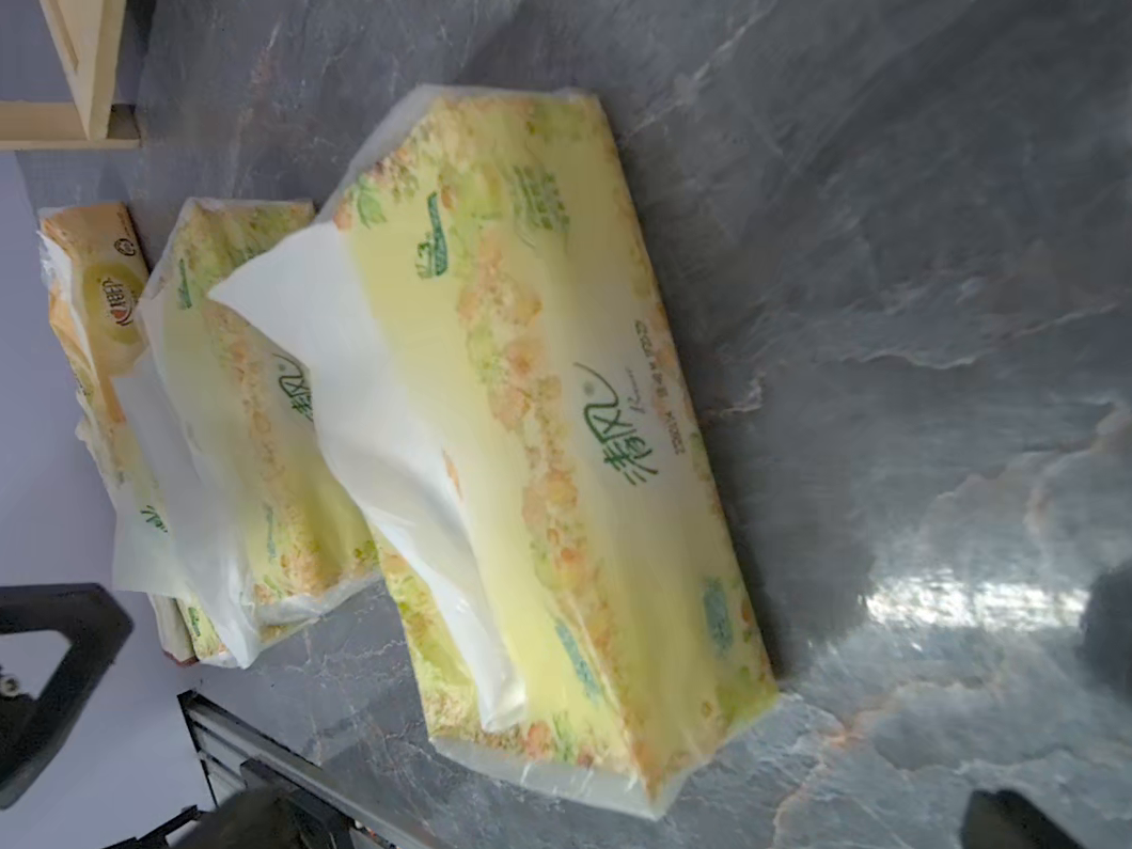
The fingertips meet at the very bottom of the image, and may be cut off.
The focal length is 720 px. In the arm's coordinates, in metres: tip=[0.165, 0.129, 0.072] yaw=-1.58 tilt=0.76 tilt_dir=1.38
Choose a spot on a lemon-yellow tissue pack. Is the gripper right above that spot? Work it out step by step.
Lemon-yellow tissue pack: pixel (466, 301)
Where the gripper would land: (840, 633)
Error right in the image ≈ -0.056 m
Error up in the image ≈ 0.057 m
Image right, in the arm's axes = (cos(yaw), sin(yaw)) = (cos(-1.58), sin(-1.58)) = (-0.009, -1.000)
Image up, in the arm's axes = (-sin(yaw), cos(yaw)) = (1.000, -0.009)
Move = error right · image right + error up · image up = -0.056 · (-0.009, -1.000) + 0.057 · (1.000, -0.009) = (0.058, 0.055) m
New position = tip + move = (0.165, 0.129) + (0.058, 0.055) = (0.223, 0.184) m
Distance to move = √(0.058² + 0.055²) = 0.080 m
Lined up (within 0.02 m)? 0.080 ≥ 0.02, so no
